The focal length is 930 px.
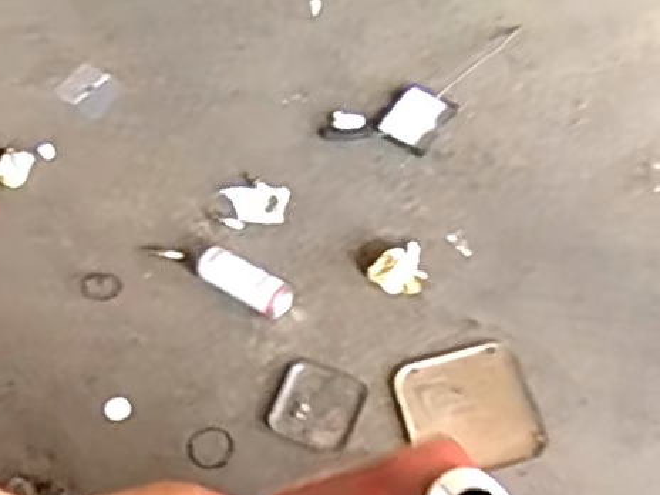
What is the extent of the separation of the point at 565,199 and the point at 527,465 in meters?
0.532

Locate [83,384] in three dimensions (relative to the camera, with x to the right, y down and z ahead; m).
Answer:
(-0.415, 0.232, 1.594)

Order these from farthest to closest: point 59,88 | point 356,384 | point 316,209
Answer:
point 59,88 > point 316,209 > point 356,384

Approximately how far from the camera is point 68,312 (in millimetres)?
1649

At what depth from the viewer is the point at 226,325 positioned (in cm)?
160.6

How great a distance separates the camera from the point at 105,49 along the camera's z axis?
6.369 ft

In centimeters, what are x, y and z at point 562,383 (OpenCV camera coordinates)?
(38.9, 22.8, 152.1)

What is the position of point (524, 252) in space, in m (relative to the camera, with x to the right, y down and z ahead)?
(0.353, 0.009, 1.663)

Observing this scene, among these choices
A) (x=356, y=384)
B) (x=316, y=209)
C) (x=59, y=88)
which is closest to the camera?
(x=356, y=384)

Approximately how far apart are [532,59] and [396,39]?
0.928 ft

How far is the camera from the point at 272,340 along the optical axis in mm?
1587

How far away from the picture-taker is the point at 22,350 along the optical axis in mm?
1613

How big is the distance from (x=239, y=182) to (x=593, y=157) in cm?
67.8

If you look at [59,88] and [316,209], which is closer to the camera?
[316,209]

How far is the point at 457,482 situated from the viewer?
47.6 cm

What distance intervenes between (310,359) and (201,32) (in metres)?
0.769

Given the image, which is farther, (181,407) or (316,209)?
(316,209)

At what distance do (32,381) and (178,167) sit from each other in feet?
1.586

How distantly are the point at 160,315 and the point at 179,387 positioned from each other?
0.479ft

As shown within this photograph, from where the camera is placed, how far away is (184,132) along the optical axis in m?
1.842

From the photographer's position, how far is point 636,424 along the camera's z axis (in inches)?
57.93

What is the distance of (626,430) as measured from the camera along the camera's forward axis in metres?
1.465
